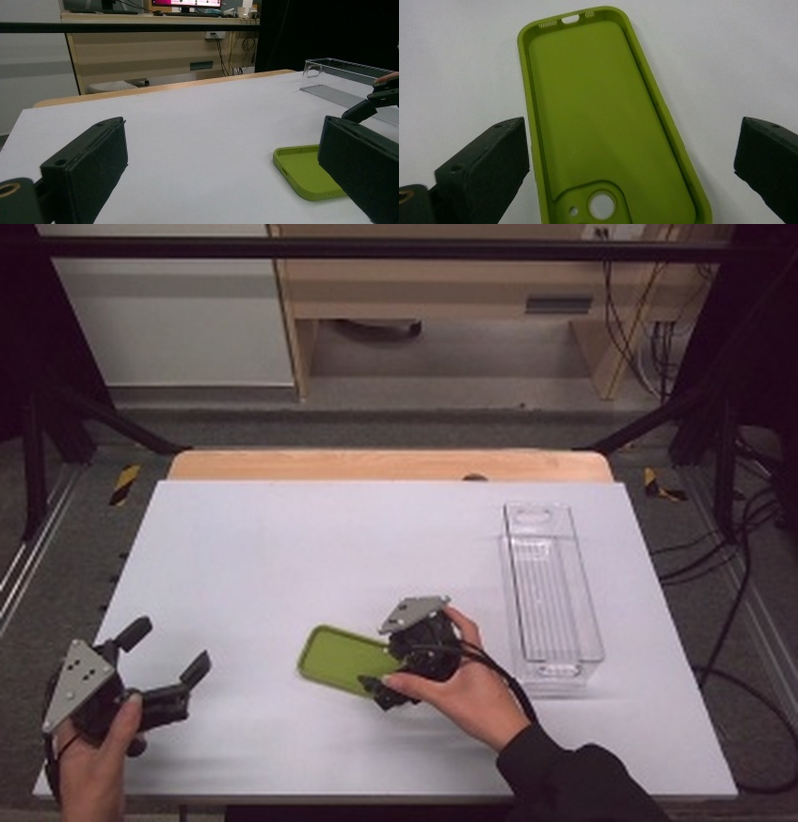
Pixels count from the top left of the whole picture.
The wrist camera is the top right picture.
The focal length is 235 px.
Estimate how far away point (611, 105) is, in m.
0.143
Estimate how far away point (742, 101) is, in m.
0.143
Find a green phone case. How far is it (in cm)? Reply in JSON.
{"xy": [609, 144], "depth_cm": 13.1}
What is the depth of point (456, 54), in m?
0.163
